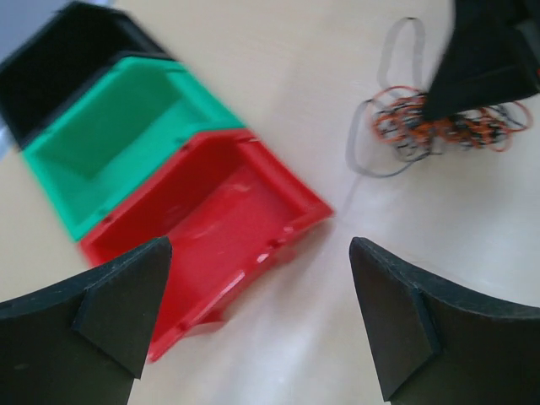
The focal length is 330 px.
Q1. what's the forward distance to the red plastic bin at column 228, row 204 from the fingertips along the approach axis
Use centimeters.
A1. Looks like 13.1 centimeters.

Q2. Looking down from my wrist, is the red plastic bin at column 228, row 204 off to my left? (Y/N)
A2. Y

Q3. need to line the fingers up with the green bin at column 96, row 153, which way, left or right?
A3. I'm going with left.

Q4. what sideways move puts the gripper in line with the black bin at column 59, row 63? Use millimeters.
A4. Looks like 243 millimeters to the left.

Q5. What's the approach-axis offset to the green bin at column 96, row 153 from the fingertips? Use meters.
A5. That'd be 0.191 meters.

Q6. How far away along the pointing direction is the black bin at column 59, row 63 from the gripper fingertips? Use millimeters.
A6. 291 millimeters more.

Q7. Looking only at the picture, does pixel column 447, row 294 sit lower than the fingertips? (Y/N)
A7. Y.

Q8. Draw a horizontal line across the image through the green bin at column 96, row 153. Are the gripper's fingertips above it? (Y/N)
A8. N.

